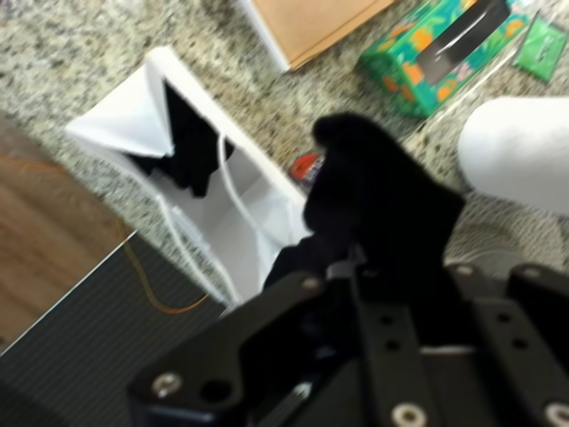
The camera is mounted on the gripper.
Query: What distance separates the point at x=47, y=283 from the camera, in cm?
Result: Roughly 148.9 cm
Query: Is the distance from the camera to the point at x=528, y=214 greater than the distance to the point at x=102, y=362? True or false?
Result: False
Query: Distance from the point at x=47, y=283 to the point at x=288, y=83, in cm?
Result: Roughly 122.3 cm
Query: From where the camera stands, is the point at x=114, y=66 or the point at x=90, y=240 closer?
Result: The point at x=114, y=66
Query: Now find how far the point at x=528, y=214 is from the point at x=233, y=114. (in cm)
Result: Roughly 52.2 cm
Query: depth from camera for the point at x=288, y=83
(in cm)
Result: Roughly 66.9 cm
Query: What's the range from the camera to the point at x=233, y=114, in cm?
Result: Roughly 65.7 cm
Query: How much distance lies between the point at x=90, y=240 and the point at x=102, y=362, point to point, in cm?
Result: Roughly 46.5 cm
